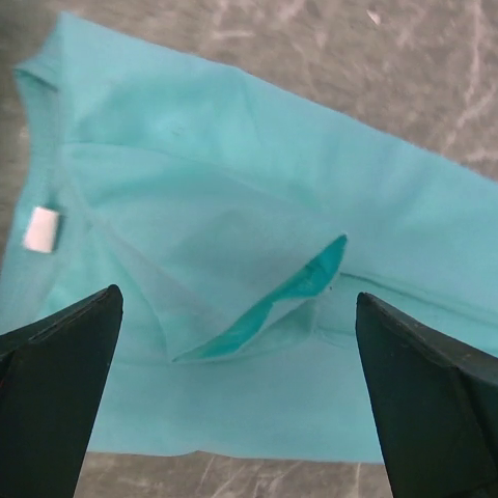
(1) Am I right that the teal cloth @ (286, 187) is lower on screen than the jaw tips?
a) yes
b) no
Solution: b
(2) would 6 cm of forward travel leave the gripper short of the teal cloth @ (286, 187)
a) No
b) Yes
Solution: b
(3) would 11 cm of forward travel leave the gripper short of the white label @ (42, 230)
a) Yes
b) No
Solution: b
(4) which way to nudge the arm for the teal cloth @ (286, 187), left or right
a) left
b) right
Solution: b
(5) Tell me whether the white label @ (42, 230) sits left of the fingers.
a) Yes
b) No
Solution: a
